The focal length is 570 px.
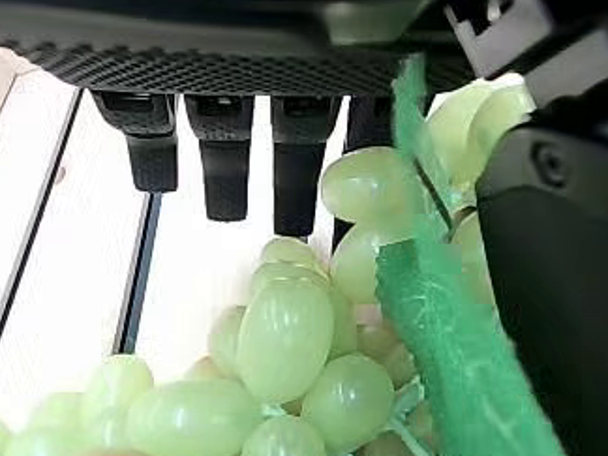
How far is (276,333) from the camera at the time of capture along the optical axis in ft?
0.41

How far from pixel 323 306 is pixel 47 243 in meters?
0.16

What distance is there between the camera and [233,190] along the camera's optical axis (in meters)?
0.14

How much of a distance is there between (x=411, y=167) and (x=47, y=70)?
60mm

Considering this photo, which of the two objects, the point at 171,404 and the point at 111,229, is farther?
the point at 111,229

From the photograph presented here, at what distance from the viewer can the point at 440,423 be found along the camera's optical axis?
4.20 inches

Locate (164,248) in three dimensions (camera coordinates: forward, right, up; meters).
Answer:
(0.219, -0.055, -0.008)

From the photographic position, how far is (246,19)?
0.06m

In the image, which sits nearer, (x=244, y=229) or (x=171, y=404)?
(x=171, y=404)

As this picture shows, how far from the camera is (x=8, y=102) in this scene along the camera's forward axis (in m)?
0.32

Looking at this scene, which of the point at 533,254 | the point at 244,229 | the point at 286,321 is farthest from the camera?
the point at 244,229

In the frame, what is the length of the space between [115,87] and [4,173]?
8.84 inches

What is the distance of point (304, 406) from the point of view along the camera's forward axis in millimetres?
126

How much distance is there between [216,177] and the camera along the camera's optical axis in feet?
0.45

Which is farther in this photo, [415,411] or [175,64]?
[415,411]

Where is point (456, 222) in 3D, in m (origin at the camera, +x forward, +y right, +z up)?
(0.146, 0.038, 0.001)

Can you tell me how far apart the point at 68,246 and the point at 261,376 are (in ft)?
0.47

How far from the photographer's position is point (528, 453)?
7.9cm

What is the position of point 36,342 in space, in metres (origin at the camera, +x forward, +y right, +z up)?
(0.207, -0.102, -0.044)

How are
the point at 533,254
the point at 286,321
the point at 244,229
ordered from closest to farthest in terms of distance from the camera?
the point at 533,254 < the point at 286,321 < the point at 244,229

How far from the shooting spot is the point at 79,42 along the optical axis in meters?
0.06

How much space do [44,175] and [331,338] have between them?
0.19 meters

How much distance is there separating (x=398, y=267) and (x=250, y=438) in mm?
51
